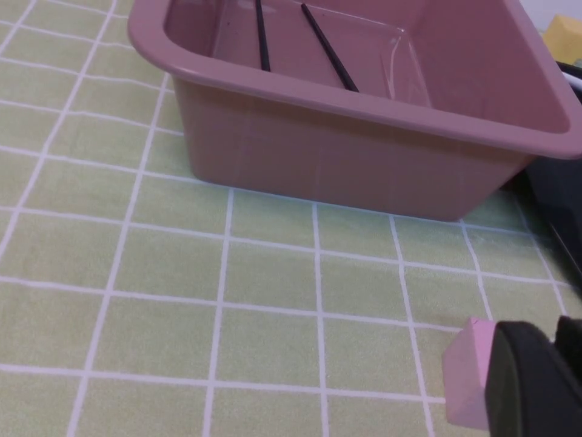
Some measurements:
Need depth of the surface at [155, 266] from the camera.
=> 10.3 inches.
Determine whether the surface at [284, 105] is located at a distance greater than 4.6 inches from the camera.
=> Yes.
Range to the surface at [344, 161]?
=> 10.9 inches.
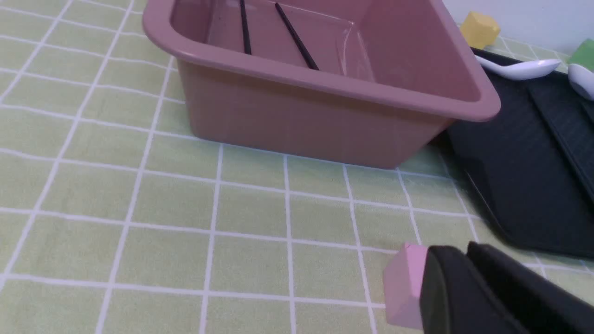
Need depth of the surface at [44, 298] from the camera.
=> 7.9 inches.
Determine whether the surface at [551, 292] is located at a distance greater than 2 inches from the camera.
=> Yes.
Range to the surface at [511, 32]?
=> 24.0 inches.
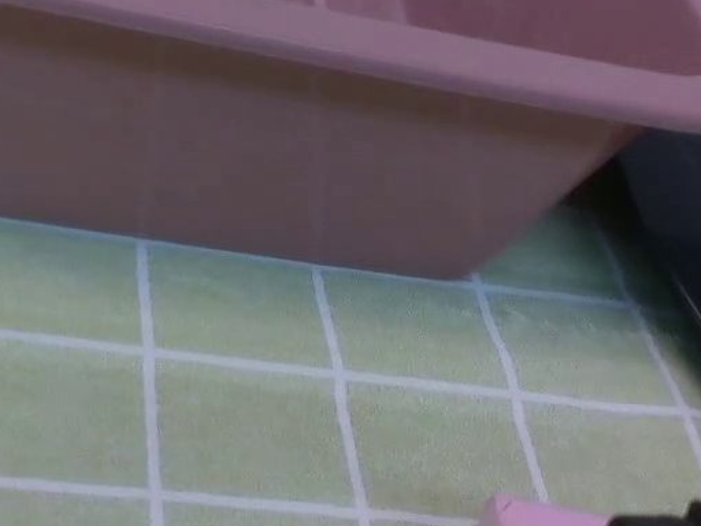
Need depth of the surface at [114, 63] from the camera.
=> 9.7 inches.
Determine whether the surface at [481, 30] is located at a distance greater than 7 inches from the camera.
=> Yes.
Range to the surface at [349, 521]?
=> 10.7 inches.
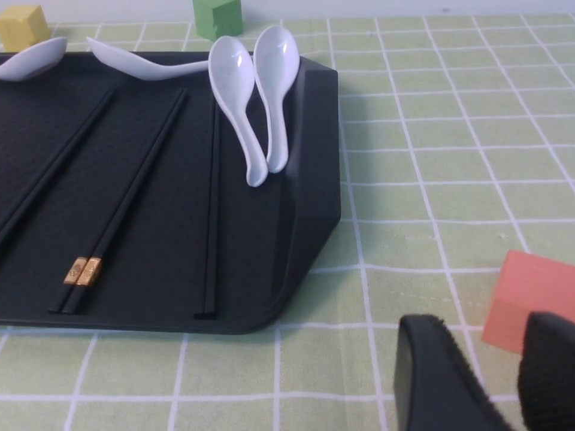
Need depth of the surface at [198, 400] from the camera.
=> 10.1 inches.
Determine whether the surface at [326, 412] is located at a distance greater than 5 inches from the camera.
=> Yes.
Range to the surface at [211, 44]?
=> 21.6 inches.
